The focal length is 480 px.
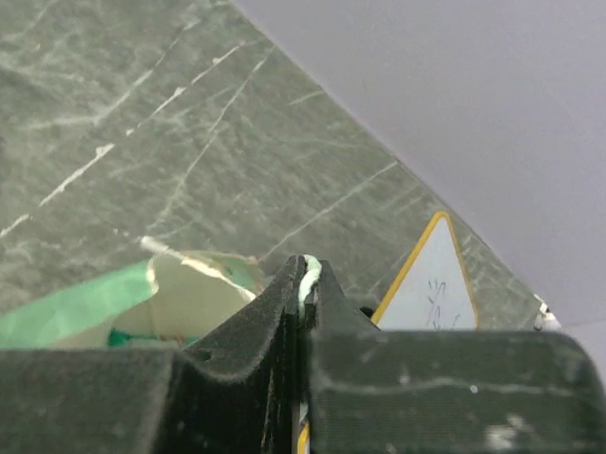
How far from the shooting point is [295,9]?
1.998 ft

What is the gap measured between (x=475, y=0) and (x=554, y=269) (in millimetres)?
407

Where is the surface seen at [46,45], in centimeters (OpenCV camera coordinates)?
(-28.5, -20.2, 52.8)

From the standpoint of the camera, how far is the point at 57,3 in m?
0.548

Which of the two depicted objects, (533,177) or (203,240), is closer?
(203,240)

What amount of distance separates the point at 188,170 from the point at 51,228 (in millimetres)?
154

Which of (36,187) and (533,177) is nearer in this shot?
(36,187)

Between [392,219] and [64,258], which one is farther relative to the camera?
[392,219]

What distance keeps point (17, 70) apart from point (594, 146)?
0.634 m

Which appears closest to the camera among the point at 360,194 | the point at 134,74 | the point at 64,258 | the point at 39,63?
the point at 64,258

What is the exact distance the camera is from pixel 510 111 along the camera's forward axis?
0.538 m

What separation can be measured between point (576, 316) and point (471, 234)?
0.208 m

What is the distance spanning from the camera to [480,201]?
0.669 meters

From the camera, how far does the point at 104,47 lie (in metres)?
0.555

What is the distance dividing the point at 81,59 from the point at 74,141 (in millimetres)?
103

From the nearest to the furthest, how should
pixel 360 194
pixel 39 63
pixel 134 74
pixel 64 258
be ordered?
pixel 64 258, pixel 39 63, pixel 134 74, pixel 360 194

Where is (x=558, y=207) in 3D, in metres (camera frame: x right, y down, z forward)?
(0.332, -0.025, 0.596)

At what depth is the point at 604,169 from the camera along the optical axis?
520 millimetres

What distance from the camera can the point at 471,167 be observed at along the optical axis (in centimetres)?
63.3

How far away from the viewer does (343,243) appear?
2.010ft

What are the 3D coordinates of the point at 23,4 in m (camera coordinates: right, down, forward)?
(-0.313, -0.249, 0.531)

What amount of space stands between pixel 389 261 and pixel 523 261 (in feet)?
0.749

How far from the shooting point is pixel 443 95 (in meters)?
0.576
